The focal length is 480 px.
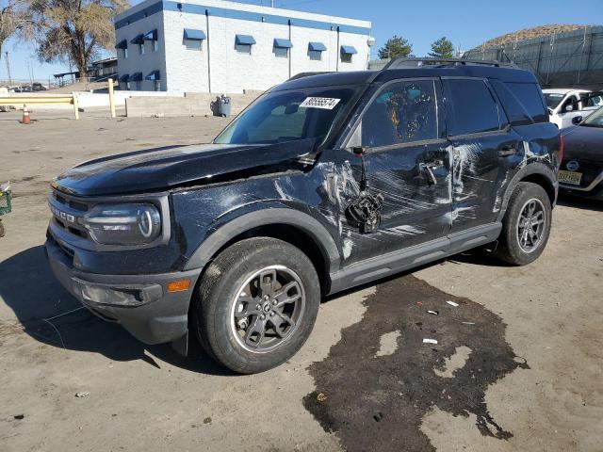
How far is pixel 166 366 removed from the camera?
316 cm

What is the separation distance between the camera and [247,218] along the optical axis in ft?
9.17

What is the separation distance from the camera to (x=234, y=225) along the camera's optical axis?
108 inches

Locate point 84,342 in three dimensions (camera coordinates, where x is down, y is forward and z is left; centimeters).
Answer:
(85, 345, 158)

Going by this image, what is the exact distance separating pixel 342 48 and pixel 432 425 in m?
42.9

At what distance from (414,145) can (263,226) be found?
4.64ft

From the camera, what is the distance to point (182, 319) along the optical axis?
2.72m

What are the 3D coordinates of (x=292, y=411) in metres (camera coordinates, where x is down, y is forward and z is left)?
(1.05, 2.69, 0.05)

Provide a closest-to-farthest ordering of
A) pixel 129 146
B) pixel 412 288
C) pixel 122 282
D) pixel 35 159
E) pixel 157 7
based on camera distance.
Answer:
pixel 122 282, pixel 412 288, pixel 35 159, pixel 129 146, pixel 157 7

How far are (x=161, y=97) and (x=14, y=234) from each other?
82.1 feet

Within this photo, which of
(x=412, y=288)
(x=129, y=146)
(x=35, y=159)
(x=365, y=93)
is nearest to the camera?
(x=365, y=93)

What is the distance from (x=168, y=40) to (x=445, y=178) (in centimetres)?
3445

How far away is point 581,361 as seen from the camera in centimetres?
319

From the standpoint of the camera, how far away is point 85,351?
131 inches

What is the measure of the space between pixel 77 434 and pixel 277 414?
3.49 ft

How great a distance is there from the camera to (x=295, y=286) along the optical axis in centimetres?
309

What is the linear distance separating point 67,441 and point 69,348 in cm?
102

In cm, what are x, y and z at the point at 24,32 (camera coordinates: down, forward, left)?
(-1874, 4600, 2686)

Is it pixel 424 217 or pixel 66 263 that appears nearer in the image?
pixel 66 263

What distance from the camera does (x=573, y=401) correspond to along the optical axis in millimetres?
2770

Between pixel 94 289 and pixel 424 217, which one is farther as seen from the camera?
pixel 424 217

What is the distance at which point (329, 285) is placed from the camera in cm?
331

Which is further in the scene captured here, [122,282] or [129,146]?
[129,146]
